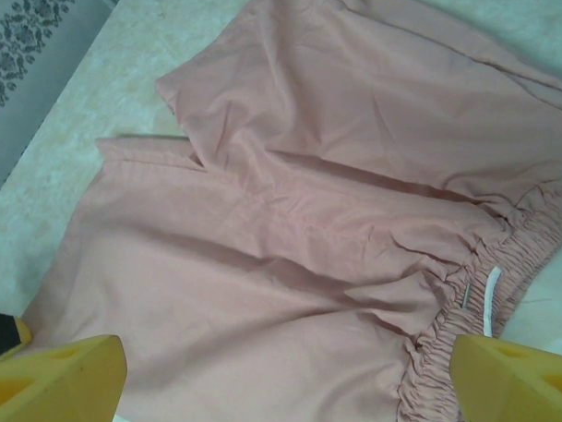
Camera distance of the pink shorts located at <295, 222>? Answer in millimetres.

369 millimetres

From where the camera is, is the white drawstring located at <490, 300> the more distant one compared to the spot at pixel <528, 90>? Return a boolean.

False

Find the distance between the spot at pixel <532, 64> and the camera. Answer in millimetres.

334 millimetres

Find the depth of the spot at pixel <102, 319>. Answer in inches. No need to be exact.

17 inches

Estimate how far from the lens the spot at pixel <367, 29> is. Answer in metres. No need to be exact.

0.43 metres

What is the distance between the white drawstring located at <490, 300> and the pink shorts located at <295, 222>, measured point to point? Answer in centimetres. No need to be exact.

18 centimetres

